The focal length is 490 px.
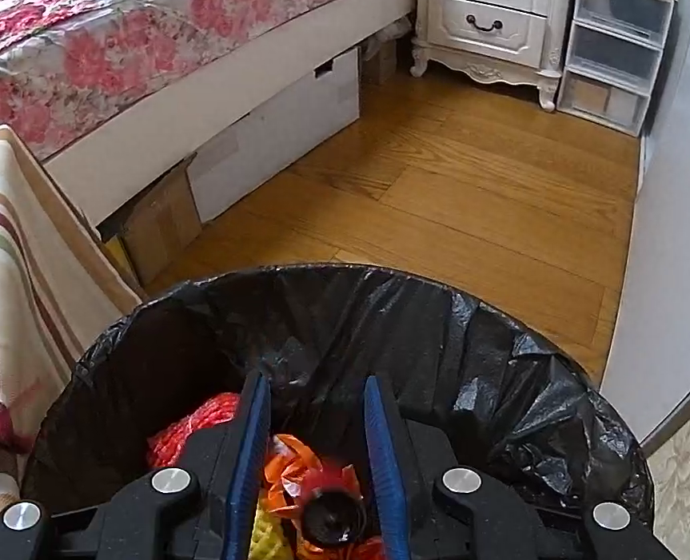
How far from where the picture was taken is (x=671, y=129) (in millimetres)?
906

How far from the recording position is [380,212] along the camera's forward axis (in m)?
1.165

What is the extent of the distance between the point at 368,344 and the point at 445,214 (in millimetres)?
937

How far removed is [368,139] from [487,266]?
0.564m

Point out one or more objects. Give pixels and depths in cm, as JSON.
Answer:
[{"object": "bin", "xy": [541, 391], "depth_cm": 22.1}]

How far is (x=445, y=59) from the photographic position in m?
1.576

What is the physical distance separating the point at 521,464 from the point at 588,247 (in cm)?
100.6

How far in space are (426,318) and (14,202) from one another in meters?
0.245

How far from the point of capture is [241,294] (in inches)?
10.83

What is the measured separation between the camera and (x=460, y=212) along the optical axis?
3.815ft

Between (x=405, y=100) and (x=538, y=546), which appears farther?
(x=405, y=100)

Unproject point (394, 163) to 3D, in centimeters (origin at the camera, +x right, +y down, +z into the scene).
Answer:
(13.5, -31.3, 130.0)

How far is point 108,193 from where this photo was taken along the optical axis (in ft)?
2.630

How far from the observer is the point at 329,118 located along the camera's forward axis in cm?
134.7

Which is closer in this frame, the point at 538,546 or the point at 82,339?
the point at 538,546

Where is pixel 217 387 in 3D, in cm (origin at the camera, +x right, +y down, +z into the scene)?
(-7.6, 6.5, 28.4)

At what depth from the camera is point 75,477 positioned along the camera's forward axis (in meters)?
0.208
